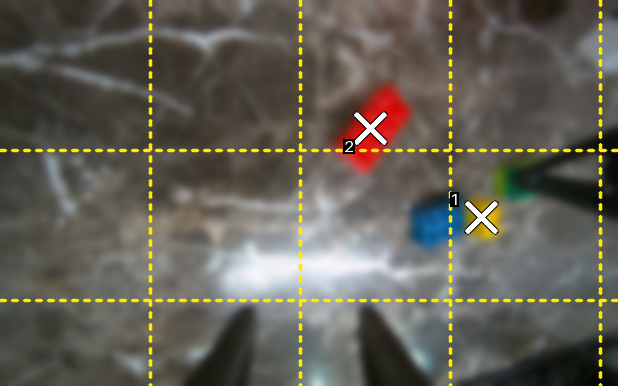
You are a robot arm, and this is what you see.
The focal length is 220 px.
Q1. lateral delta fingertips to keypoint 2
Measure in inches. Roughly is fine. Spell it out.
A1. right: two inches

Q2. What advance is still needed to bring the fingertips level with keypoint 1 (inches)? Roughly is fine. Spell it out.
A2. four inches

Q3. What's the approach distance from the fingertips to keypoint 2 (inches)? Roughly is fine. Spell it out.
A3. four inches

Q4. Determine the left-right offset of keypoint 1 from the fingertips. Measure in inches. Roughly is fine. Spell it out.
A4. right: six inches

